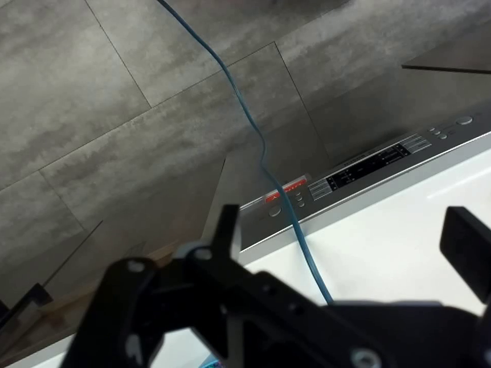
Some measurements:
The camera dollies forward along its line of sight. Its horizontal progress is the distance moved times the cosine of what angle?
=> 71 deg
